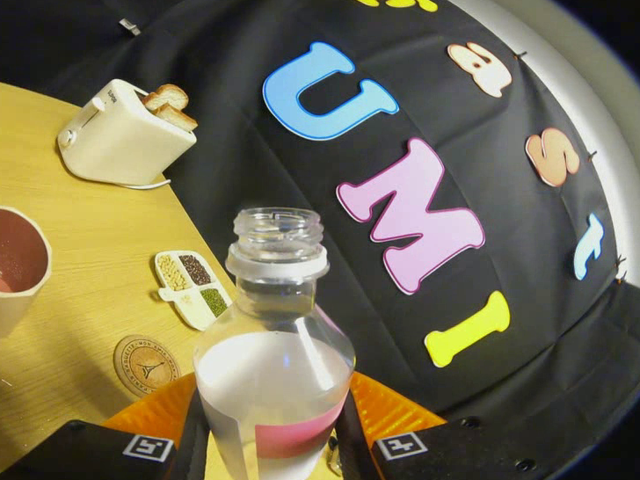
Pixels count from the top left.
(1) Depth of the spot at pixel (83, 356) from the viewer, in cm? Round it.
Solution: 19 centimeters
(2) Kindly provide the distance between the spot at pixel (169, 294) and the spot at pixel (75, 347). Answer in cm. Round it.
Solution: 18 centimeters
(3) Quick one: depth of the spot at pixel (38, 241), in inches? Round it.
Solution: 5 inches
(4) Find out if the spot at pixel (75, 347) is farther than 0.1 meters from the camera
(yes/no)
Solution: Yes
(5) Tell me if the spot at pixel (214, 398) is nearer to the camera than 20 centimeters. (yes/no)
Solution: Yes
